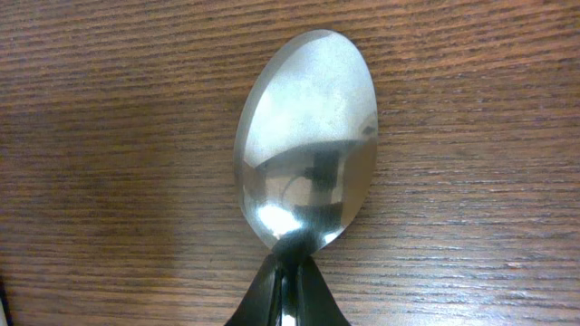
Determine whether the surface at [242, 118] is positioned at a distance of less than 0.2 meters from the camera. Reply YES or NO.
YES.
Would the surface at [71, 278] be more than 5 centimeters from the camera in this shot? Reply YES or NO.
YES.
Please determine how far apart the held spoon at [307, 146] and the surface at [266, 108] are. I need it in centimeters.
1.6 centimeters.
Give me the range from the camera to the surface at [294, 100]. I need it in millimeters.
83 millimeters.
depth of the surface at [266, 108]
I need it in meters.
0.085 meters.
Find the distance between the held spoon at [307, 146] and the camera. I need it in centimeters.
8.4 centimeters.
